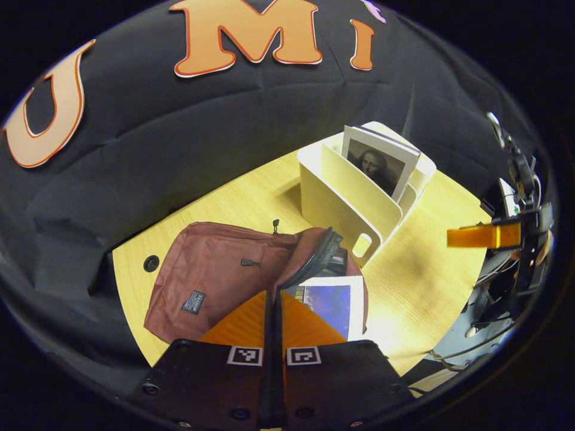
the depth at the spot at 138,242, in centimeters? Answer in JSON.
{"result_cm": 42.6}

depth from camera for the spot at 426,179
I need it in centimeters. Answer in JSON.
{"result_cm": 40.2}

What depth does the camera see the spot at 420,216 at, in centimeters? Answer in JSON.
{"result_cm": 46.4}

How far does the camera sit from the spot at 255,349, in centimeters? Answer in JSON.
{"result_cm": 6.2}

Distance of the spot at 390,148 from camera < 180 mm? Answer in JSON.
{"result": false}

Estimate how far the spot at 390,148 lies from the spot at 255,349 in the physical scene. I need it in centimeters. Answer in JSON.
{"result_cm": 36.6}

